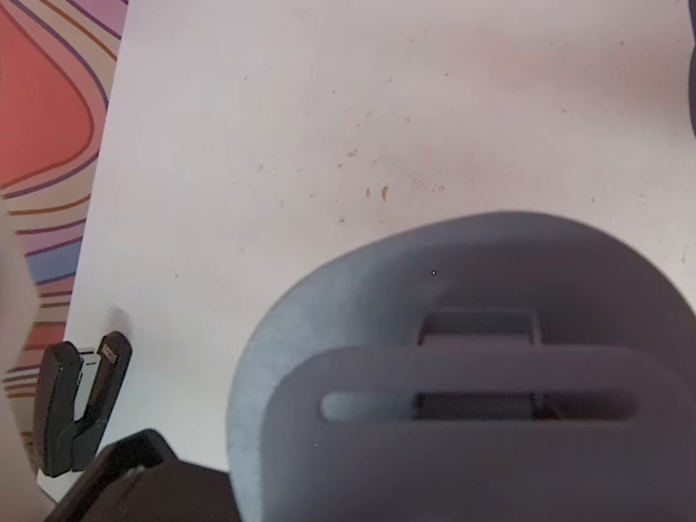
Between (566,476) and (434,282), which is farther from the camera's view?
(434,282)

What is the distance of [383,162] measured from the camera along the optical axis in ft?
1.196

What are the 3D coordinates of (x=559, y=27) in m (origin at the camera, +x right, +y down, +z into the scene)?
(0.109, -0.112, 0.291)

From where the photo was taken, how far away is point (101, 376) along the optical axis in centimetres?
51.9

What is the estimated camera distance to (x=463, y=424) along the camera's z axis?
78mm

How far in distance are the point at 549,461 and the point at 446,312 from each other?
26mm

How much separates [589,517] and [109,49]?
2.074 ft

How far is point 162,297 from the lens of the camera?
1.641ft

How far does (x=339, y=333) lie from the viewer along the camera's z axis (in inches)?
3.95

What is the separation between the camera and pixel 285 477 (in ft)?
0.276

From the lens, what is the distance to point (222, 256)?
457 mm

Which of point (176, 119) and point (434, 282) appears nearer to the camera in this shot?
point (434, 282)

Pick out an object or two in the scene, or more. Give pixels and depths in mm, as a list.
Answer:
- grey phone stand (476, 474): 78 mm

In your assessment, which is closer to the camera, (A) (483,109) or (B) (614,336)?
(B) (614,336)

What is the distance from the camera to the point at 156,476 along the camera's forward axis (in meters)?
0.145

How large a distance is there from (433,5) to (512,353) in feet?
1.009

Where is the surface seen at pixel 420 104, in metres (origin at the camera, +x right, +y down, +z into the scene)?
(0.044, -0.085, 0.348)

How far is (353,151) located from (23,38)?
1.129ft
